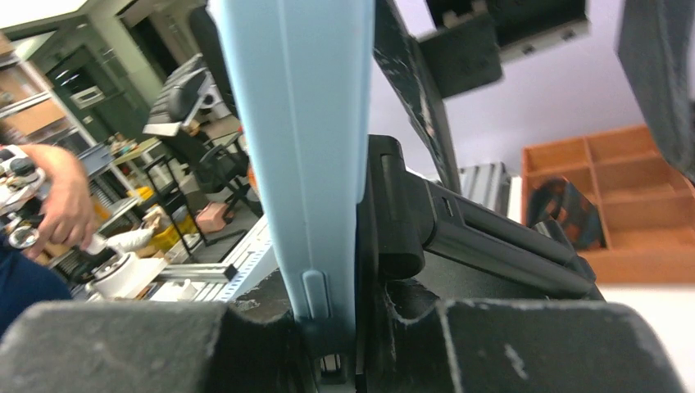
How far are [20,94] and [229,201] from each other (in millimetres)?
1713

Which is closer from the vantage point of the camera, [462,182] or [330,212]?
[330,212]

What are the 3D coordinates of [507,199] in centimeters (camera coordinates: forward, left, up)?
(59.2, -27.2, -0.3)

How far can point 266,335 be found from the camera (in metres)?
0.04

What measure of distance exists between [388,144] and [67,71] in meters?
5.92

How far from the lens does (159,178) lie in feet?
9.09

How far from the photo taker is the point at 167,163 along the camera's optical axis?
2758mm

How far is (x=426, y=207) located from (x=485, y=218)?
28mm

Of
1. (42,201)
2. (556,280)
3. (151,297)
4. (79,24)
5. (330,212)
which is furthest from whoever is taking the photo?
(79,24)

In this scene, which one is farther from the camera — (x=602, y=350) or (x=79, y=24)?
(x=79, y=24)

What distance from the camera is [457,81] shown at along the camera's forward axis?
213 millimetres

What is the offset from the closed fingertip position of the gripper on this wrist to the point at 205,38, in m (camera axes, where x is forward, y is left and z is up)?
(0.204, 0.139, 0.176)

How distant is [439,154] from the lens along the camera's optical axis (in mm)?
180

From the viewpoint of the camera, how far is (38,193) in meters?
0.64

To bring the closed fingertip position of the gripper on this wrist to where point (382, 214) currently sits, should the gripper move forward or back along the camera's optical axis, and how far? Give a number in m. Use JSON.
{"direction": "back", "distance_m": 0.056}

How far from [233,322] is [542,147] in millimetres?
639

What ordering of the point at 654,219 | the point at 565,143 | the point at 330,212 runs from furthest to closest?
the point at 565,143 → the point at 654,219 → the point at 330,212

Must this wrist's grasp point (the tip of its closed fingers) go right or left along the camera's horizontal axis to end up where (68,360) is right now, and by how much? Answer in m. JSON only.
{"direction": "left", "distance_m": 0.023}

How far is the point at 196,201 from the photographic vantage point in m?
3.22

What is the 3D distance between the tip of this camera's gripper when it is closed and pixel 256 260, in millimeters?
645

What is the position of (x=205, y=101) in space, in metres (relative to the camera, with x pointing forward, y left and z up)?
(0.618, 0.246, 0.169)

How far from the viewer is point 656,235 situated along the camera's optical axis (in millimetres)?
409

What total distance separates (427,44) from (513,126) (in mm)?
499

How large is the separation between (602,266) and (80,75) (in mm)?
5894

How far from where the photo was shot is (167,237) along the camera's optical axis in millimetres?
2948

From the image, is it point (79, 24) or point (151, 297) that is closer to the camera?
point (151, 297)

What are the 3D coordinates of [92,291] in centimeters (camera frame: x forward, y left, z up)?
(82.5, 59.6, -22.0)
